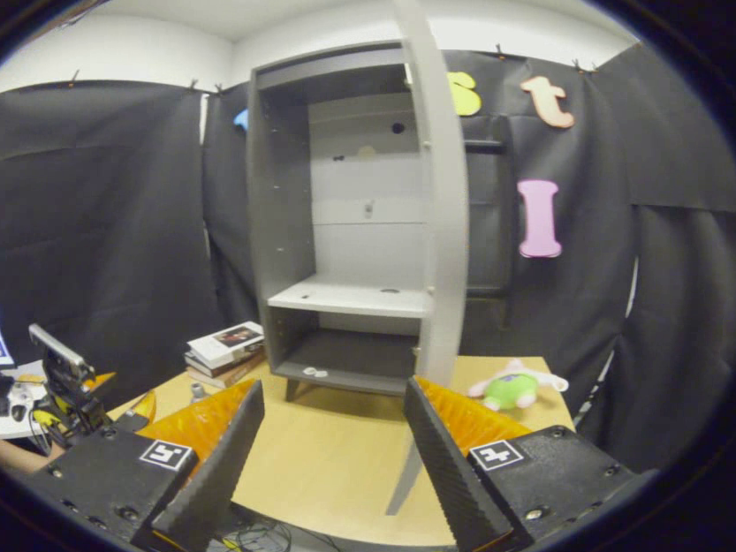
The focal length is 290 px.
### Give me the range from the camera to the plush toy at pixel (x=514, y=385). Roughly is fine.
about 55 centimetres

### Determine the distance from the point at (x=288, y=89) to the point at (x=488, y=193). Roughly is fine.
about 66 centimetres

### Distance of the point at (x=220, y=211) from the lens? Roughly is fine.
about 98 centimetres

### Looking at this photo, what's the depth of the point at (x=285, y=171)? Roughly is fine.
about 59 centimetres

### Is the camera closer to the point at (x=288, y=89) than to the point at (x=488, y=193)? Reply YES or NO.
YES

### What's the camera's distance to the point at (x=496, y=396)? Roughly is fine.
about 57 centimetres

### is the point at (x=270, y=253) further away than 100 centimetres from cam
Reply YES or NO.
NO

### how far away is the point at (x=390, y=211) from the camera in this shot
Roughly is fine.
about 67 centimetres

